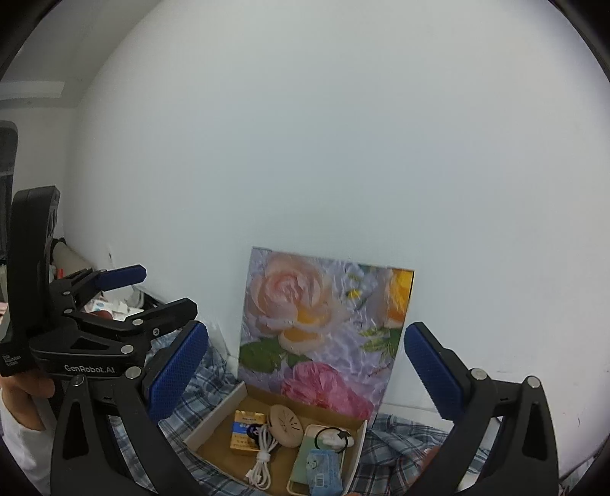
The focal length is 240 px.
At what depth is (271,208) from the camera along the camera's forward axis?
43.1cm

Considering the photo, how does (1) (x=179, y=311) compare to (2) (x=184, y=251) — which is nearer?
(1) (x=179, y=311)

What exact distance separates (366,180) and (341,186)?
0.138ft

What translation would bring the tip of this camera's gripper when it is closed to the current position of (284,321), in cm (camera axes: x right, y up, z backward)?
(-3.6, -8.3, -27.7)

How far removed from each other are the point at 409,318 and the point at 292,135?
15.06 inches

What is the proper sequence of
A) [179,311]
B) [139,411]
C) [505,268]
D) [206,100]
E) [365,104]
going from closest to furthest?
1. [139,411]
2. [179,311]
3. [505,268]
4. [365,104]
5. [206,100]

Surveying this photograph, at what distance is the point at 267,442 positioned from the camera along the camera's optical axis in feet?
0.866

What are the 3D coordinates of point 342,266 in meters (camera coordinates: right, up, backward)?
(0.061, -0.019, -0.370)

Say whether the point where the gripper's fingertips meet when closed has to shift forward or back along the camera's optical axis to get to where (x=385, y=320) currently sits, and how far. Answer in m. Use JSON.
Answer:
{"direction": "forward", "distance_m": 0.204}

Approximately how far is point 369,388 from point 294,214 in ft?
1.076

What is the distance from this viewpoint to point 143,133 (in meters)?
0.591

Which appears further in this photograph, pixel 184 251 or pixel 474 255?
pixel 184 251

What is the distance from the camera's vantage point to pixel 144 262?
658mm

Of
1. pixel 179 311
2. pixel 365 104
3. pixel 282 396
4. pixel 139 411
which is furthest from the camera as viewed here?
pixel 282 396

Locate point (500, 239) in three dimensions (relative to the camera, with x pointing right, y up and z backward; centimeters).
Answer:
(31.5, 2.4, -27.7)

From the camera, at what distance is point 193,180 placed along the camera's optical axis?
508mm

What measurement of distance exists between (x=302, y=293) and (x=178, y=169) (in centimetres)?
45.8

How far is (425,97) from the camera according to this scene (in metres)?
0.287

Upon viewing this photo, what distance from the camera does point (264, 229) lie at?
1.456 feet

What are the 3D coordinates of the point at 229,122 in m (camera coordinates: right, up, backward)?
(-0.166, 0.294, -0.444)

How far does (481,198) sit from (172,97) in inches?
32.32

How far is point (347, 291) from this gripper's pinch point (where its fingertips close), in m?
0.244

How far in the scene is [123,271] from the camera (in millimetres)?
180

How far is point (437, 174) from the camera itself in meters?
0.307

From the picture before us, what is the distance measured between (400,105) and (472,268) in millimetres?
291

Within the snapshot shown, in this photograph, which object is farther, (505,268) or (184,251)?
(184,251)

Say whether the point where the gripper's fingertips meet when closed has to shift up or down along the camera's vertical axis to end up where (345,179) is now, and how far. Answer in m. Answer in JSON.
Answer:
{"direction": "up", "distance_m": 0.161}
